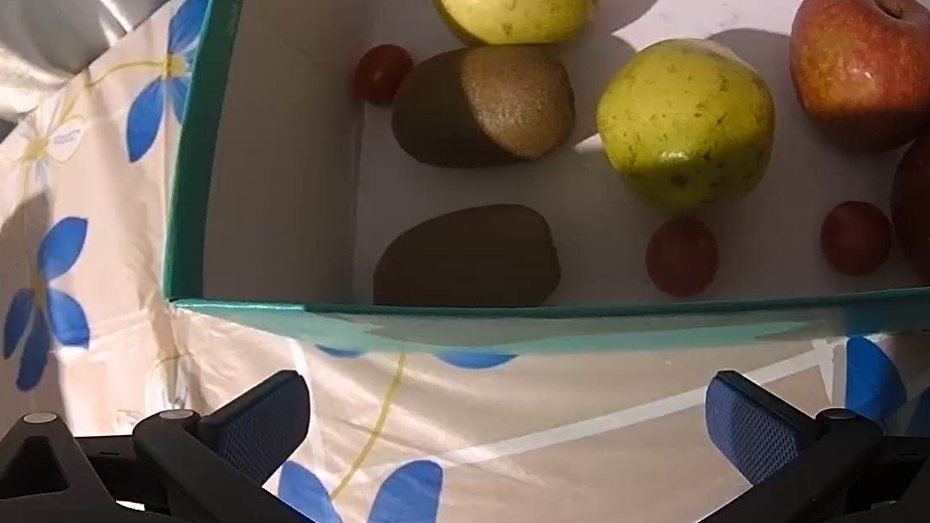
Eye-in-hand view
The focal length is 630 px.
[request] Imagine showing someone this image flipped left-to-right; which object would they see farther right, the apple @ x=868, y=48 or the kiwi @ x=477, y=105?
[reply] the kiwi
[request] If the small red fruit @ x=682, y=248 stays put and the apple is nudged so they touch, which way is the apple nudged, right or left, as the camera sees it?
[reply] left
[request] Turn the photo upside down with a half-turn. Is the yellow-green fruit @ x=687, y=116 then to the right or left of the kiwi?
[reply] left
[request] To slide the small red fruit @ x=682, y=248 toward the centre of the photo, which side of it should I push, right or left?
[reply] right
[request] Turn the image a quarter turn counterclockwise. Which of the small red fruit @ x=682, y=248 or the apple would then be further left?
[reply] the apple
